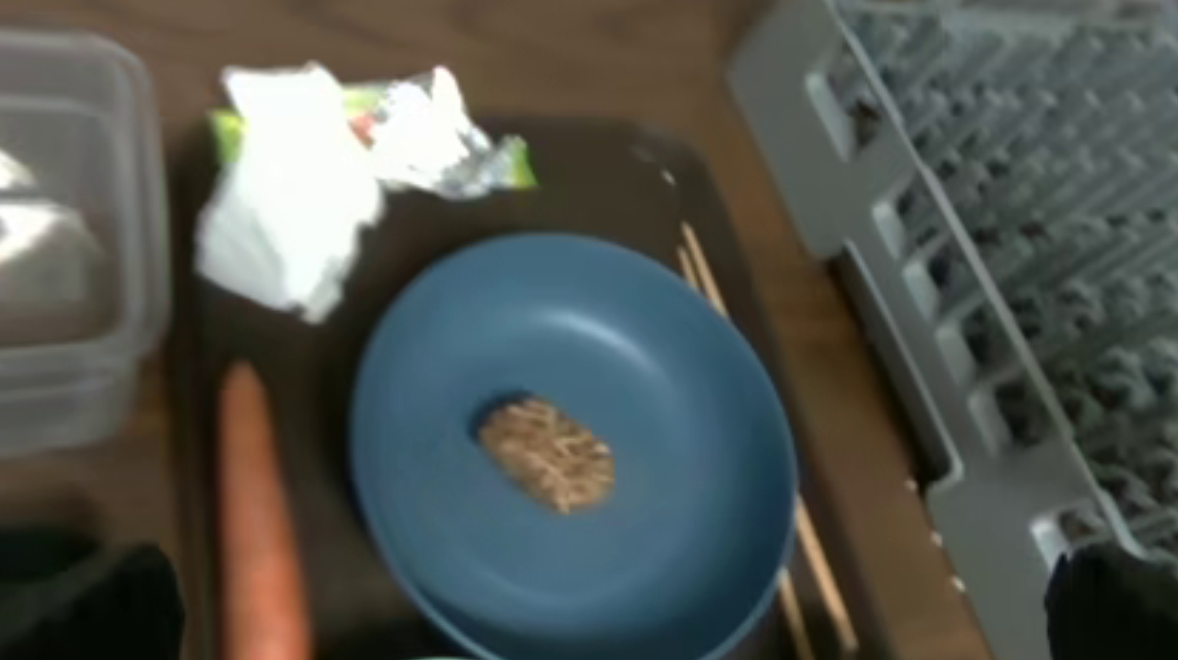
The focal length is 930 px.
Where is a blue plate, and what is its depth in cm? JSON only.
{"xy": [598, 595], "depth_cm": 40.9}
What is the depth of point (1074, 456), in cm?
44.1
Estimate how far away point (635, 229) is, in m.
0.53
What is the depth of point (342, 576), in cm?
37.2
